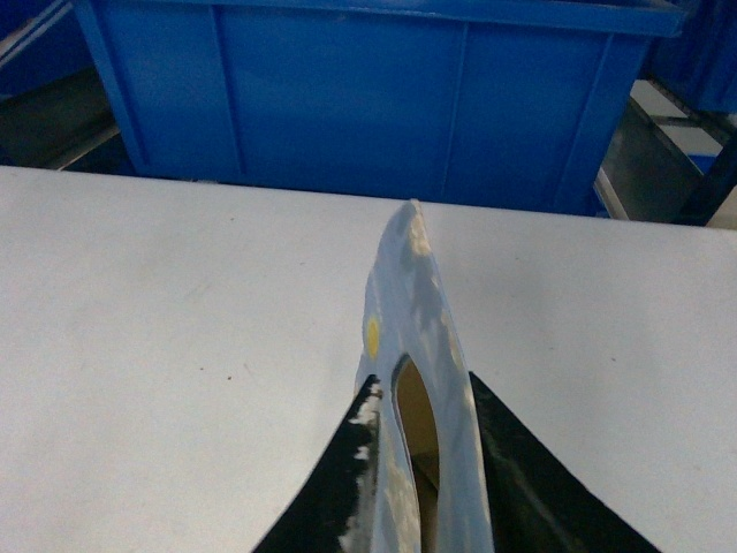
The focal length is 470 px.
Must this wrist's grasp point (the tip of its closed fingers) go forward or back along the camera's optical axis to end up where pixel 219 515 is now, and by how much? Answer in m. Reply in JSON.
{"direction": "forward", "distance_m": 0.116}

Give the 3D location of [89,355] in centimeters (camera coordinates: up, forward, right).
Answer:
(-4.1, 27.1, -17.3)

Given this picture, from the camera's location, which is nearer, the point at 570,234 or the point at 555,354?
the point at 555,354

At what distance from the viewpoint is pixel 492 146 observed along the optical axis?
38.6 centimetres

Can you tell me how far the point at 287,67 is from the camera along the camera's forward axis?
0.362m

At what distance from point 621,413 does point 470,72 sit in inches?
10.13

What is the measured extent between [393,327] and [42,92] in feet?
1.960

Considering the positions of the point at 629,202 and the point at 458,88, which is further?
the point at 629,202

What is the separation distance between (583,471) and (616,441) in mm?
27

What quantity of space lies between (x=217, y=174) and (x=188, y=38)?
0.385 ft

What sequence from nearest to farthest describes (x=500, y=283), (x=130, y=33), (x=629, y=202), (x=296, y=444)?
(x=296, y=444) → (x=500, y=283) → (x=130, y=33) → (x=629, y=202)

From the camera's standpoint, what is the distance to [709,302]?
0.300m

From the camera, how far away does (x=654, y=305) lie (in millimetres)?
298

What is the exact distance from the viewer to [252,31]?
348 mm

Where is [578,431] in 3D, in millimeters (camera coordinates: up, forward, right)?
(-77, 245, 104)

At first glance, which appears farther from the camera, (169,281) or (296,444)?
(169,281)

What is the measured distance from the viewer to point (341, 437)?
76 millimetres

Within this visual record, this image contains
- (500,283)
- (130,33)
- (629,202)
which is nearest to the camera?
(500,283)

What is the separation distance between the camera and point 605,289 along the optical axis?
306mm

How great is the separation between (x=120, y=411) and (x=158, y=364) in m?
0.032

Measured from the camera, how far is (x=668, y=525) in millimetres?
216

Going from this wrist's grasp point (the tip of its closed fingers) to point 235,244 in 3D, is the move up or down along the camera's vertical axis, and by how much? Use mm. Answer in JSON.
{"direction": "up", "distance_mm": 52}

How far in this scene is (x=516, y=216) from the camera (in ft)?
1.128

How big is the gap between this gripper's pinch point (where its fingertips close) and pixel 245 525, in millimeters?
161

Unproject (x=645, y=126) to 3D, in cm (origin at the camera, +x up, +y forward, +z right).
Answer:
(16.4, 47.3, 27.0)

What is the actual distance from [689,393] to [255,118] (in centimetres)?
37.3

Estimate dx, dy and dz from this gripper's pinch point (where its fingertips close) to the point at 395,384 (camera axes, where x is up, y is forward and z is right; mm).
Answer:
(-1, 10, -5)
